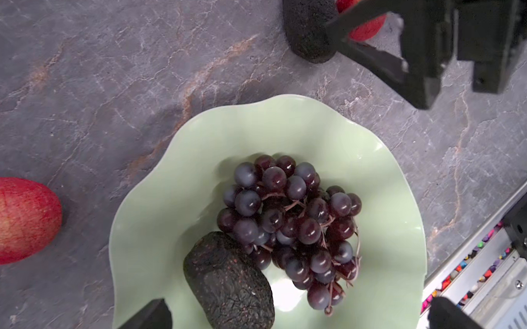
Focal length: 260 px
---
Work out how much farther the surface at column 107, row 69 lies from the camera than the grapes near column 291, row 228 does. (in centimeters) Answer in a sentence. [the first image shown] The gap is 5 cm.
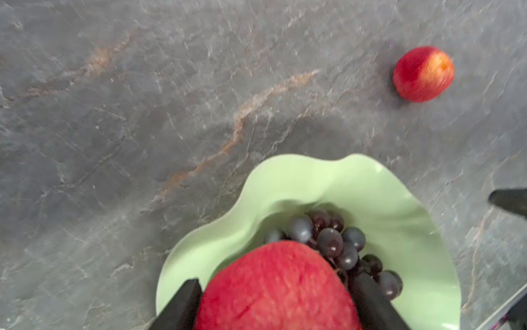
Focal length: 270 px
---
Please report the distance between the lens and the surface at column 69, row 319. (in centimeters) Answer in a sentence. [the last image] It's roughly 19 cm from the lens.
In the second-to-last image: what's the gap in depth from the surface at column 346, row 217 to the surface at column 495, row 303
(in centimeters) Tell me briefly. Something like 7 cm.
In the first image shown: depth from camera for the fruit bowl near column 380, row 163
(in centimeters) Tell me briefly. Maybe 21 cm.
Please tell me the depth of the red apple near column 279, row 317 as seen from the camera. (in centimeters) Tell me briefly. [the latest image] About 8 cm.
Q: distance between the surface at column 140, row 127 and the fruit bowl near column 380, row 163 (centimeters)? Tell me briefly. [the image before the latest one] Estimated: 21 cm.
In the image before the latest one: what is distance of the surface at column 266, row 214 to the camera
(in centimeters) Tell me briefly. Roughly 19 cm from the viewpoint.
